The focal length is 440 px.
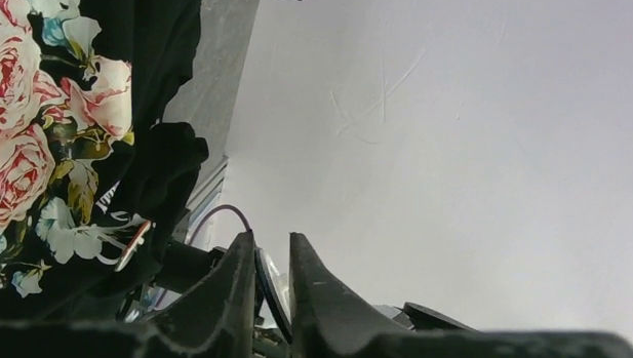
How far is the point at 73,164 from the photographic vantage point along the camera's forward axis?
28.2 centimetres

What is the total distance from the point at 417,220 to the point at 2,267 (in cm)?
68.9

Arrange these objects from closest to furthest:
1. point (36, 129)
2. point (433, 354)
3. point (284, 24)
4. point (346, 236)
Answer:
point (433, 354), point (36, 129), point (284, 24), point (346, 236)

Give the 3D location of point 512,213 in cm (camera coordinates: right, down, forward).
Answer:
(34.1, 6.1, 80.9)

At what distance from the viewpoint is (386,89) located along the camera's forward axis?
0.750 metres

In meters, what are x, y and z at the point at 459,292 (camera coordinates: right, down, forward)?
(0.272, 0.219, 0.877)

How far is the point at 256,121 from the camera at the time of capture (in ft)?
2.590

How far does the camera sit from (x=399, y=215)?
2.725ft

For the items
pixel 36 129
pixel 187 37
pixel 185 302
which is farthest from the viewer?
pixel 187 37

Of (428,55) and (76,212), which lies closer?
(76,212)

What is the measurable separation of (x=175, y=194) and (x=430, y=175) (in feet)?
1.701

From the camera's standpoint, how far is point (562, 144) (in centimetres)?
75.6

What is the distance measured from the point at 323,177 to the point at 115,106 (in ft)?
1.891

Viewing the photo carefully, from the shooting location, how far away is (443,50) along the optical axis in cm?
72.1

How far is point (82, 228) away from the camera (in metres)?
0.295

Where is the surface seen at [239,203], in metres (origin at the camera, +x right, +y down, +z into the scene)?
(-0.152, 0.048, 0.857)

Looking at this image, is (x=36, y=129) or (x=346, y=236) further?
(x=346, y=236)

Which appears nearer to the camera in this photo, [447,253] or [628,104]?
[628,104]

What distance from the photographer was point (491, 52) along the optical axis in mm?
716

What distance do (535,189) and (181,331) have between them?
2.697 feet

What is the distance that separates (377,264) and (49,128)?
2.302ft

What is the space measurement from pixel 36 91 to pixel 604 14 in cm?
75.3

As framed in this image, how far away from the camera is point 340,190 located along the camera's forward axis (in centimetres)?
82.3
